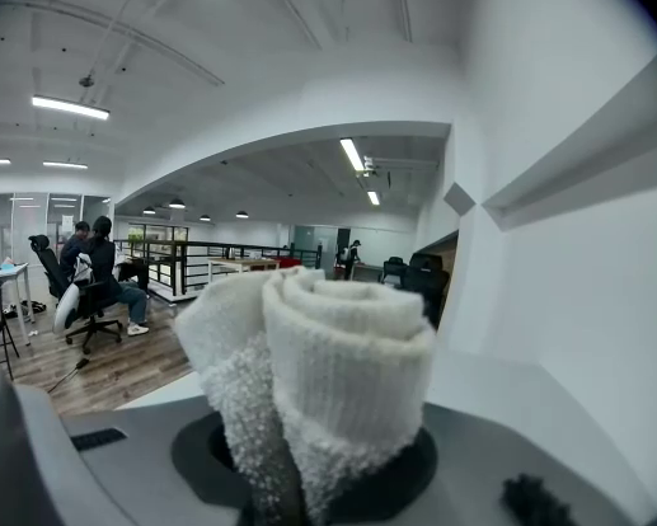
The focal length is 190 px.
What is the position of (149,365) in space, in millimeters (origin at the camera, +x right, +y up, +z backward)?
(-1515, -839, -1072)

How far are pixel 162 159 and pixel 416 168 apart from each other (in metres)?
4.666

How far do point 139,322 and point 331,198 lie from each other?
5.073 metres

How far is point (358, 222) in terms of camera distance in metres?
5.386

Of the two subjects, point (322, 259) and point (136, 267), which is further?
point (322, 259)

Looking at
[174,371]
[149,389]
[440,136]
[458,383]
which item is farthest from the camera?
[440,136]

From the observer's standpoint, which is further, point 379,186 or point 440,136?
point 379,186

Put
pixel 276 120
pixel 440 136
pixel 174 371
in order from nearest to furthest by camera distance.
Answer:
pixel 174 371 → pixel 440 136 → pixel 276 120

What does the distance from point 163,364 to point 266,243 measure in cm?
404.4

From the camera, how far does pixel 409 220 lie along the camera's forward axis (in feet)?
16.800

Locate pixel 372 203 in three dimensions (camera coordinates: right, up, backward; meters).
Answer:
(1.249, 1.660, -5.286)

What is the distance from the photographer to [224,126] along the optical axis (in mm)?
1998

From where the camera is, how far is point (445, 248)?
243.7cm

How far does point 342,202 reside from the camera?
211.45 inches

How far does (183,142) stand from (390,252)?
5.209m

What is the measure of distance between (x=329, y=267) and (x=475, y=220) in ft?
13.956

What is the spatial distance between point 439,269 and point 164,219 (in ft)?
21.925

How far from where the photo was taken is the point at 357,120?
144.5 centimetres

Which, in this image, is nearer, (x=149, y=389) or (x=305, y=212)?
(x=149, y=389)

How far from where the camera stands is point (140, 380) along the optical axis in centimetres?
87.6

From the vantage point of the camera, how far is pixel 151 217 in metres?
4.365

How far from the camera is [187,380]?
278 mm

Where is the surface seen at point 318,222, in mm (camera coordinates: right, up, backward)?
(-278, 1135, -5375)
